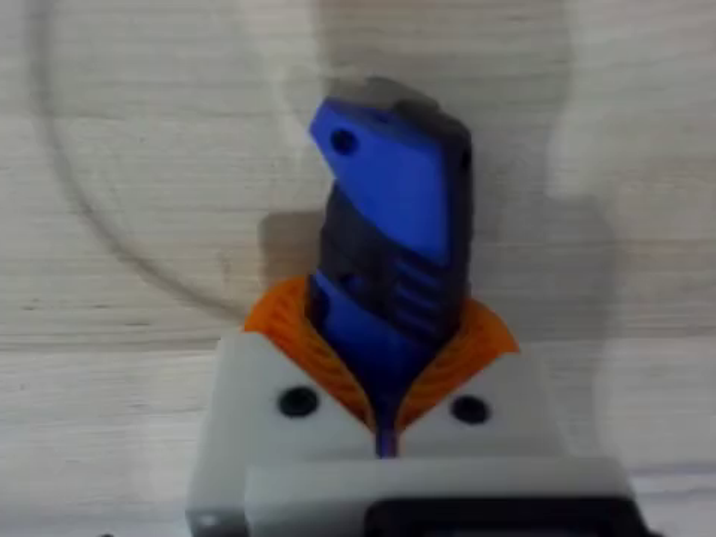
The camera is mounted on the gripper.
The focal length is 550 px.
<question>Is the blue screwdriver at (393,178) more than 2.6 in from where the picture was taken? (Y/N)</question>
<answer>Y.</answer>
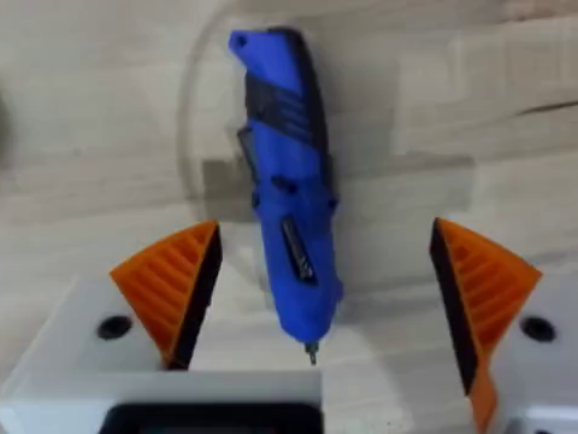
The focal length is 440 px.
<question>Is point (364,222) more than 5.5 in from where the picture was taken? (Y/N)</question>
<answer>Y.</answer>
